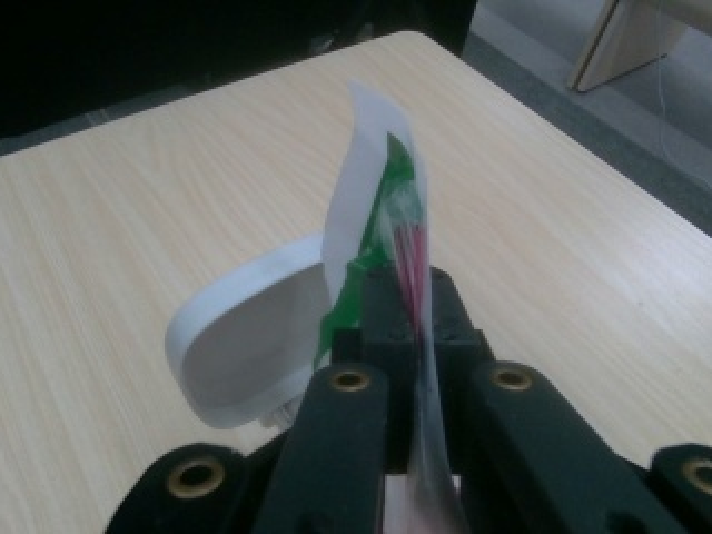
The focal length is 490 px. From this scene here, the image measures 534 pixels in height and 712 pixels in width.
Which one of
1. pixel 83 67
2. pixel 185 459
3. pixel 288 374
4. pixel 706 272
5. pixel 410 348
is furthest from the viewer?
pixel 83 67

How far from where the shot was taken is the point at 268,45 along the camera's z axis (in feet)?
2.326

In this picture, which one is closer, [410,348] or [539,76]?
[410,348]

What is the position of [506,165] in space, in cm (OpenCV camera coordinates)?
(13.8, -9.3, 44.6)

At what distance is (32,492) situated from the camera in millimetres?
261

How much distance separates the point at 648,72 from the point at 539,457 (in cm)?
208.2

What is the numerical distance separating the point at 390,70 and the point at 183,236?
29.8cm

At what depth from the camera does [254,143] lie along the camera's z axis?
0.439m

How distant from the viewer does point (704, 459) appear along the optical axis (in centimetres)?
5.7

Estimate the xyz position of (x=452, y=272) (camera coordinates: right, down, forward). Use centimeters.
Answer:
(7.4, 0.4, 36.9)

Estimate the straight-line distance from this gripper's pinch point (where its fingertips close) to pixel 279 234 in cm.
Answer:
27.7

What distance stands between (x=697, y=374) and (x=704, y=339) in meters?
0.033

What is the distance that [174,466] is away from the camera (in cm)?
5.7

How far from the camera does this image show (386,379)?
0.235 feet

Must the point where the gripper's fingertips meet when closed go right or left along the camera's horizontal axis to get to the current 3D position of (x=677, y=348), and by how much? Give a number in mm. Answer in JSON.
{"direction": "right", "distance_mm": 221}

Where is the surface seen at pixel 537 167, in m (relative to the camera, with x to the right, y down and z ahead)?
(0.168, -0.092, 0.448)

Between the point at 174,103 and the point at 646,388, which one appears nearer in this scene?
the point at 646,388

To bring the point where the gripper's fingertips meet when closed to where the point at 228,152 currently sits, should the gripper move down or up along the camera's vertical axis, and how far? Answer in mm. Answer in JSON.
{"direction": "up", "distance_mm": 109}

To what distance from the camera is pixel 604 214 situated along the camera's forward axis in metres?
0.417

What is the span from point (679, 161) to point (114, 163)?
1.583 meters

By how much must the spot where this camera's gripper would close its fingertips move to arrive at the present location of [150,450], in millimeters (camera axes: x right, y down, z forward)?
(-128, 100, 166)

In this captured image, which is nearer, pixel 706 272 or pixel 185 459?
pixel 185 459

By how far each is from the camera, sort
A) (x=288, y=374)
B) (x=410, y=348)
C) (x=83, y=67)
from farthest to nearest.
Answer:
(x=83, y=67) > (x=288, y=374) > (x=410, y=348)

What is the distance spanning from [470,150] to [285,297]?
0.354 metres

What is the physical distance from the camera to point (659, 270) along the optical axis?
1.263 ft

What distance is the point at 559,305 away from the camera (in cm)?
35.8

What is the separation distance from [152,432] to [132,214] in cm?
17.9
